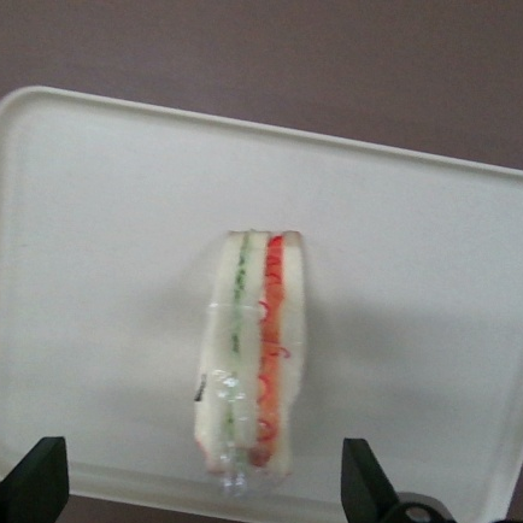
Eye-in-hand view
* **end effector lateral offset to the tray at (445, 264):** 14.6 cm right
* **fingertip advance needed to reach the tray:** 15.2 cm
